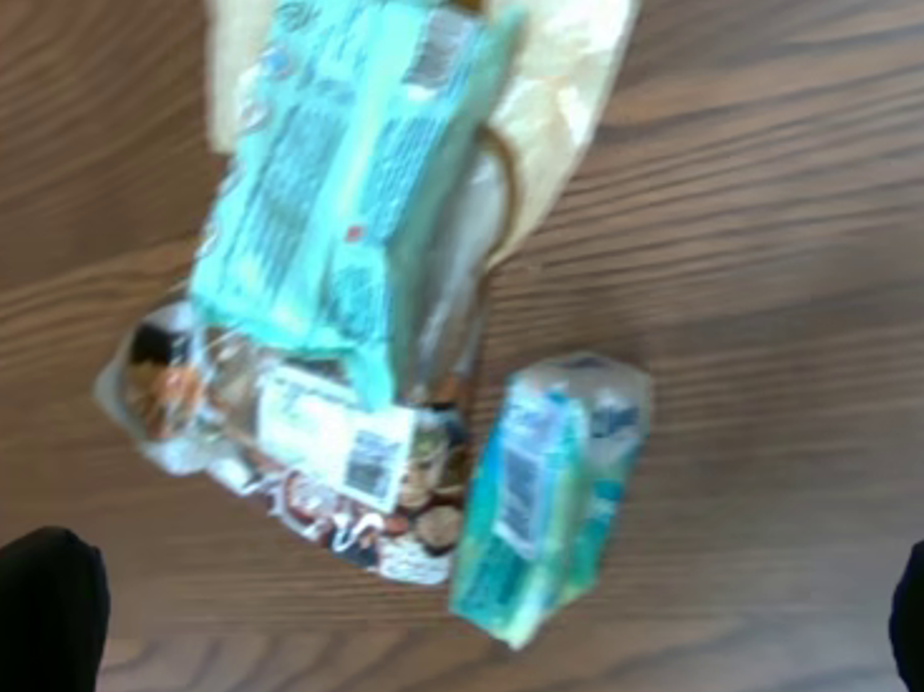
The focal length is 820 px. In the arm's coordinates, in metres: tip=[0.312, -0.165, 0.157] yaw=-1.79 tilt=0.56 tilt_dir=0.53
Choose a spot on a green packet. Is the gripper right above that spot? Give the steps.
Green packet: pixel (575, 413)
Spot straight below the gripper: (701, 376)
Error right in the picture ≈ -0.023 m
Error up in the picture ≈ -0.003 m
Picture right, in the arm's axes = (cos(yaw), sin(yaw)) = (cos(-1.79), sin(-1.79)) = (-0.217, -0.976)
Picture up, in the arm's axes = (-sin(yaw), cos(yaw)) = (0.976, -0.217)
Move = error right * picture right + error up * picture up = -0.023 * (-0.217, -0.976) + (-0.003) * (0.976, -0.217) = (0.002, 0.023) m
New position = tip + move = (0.312, -0.165) + (0.002, 0.023) = (0.314, -0.142) m
Length of the move = sqrt(0.002^2 + 0.023^2) = 0.023 m
Lined up (within 0.02 m)? 0.023 >= 0.02, so no
